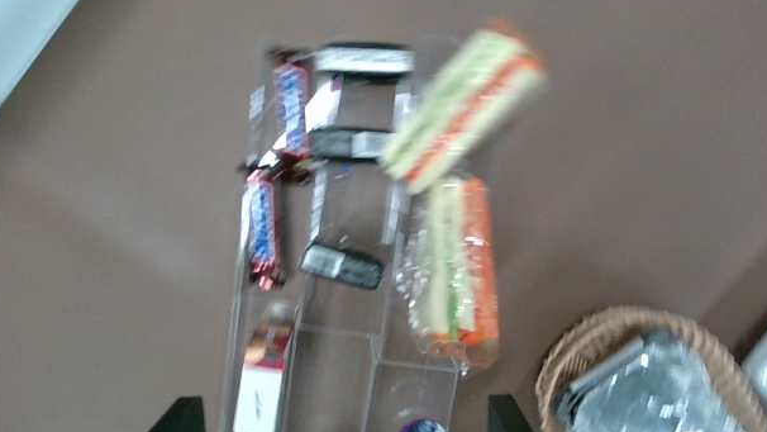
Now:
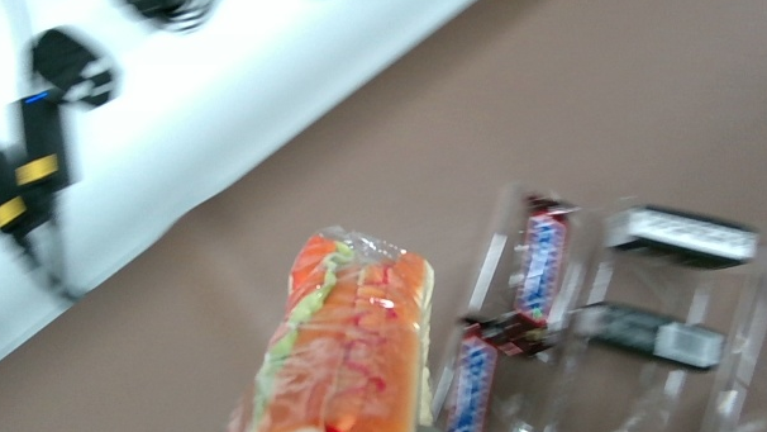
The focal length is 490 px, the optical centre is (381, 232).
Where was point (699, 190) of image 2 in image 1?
[411, 17]
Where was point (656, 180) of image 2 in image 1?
[377, 15]
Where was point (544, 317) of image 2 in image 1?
[304, 149]
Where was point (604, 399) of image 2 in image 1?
[365, 202]
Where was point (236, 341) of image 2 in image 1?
[61, 234]
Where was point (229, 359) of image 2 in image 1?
[60, 249]
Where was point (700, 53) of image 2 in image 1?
out of view
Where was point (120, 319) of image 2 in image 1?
out of view
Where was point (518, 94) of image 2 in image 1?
out of view
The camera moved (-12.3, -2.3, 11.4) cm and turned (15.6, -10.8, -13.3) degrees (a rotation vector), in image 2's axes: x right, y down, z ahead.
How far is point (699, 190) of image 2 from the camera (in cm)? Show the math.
Match in image 1: (411, 17)
Lens distortion: small
Corrected for the turn = (411, 17) rotated by (-15.6, 10.8, 13.3) degrees = (532, 179)
Disparity in x = 532 - 699 = -167 px
Pixels from centre = 532 - 381 = 151 px
Depth = (focal length · move right - pixels from centre · move ahead) / disparity = (490 · (-12.3) - 151 · 11.4) / (-167) = (-6027 - 1721.4) / (-167) = -7748.4 / (-167) = 46.4 cm
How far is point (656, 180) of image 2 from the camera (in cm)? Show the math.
Match in image 1: (377, 15)
Lens distortion: small
Corrected for the turn = (377, 15) rotated by (-15.6, 10.8, 13.3) degrees = (500, 172)
Disparity in x = 500 - 656 = -156 px
Pixels from centre = 500 - 381 = 119 px
Depth = (focal length · move right - pixels from centre · move ahead) / disparity = (490 · (-12.3) - 119 · 11.4) / (-156) = (-6027 - 1356.6) / (-156) = -7383.6 / (-156) = 47.3 cm
